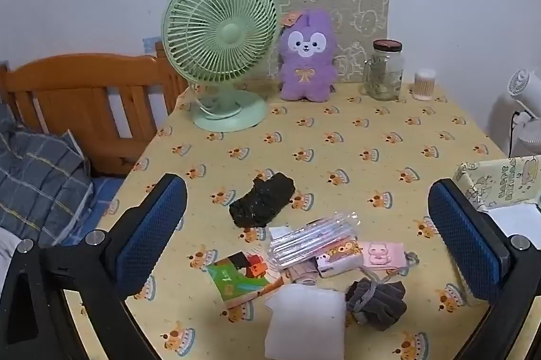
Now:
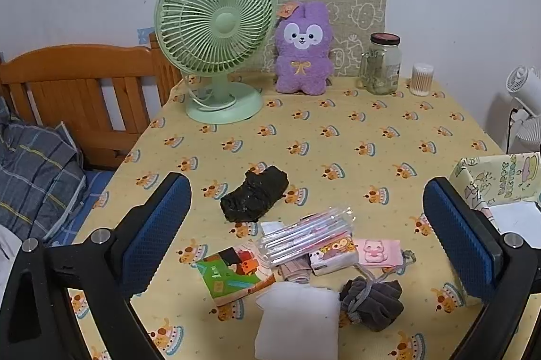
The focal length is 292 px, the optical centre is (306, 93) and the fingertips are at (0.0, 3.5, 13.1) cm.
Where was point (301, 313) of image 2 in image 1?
[309, 313]
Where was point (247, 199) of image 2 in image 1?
[255, 205]
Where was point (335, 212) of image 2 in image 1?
[341, 216]
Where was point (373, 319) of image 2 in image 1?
[377, 318]
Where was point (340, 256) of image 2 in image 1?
[346, 258]
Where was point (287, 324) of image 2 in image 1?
[295, 325]
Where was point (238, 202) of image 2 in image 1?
[246, 208]
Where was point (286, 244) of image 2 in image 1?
[293, 248]
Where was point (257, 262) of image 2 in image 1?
[265, 265]
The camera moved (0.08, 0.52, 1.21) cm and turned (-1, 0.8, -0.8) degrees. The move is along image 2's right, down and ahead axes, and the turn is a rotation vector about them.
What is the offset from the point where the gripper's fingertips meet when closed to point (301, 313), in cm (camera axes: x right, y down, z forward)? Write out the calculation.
Match in image 1: (309, 313)
Lens distortion: too large to triangulate
Depth by eye ≈ 20.8 cm
Right of the camera ≈ -0.4 cm
Down from the camera ≈ 19.9 cm
From the fingertips = (right, down, depth) - fingertips = (-0.4, 19.9, 20.8) - (0.0, 3.5, 13.1) = (-0.4, 16.4, 7.7) cm
If I closed now, would that point be between the fingertips? no
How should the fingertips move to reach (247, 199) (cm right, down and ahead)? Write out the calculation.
Match in image 1: (255, 205)
Lens distortion: small
With the camera's turn undone = (255, 205) rotated by (1, -0.8, 0.8) degrees = (250, 199)
Shift in x = 250 - 247 = 3 px, too small to triangulate
Depth by eye ≈ 34.2 cm
Right of the camera ≈ -7.3 cm
Down from the camera ≈ 13.3 cm
From the fingertips = (right, down, depth) - fingertips = (-7.3, 13.3, 34.2) - (0.0, 3.5, 13.1) = (-7.3, 9.8, 21.1) cm
If I closed now, would that point be between the fingertips? no
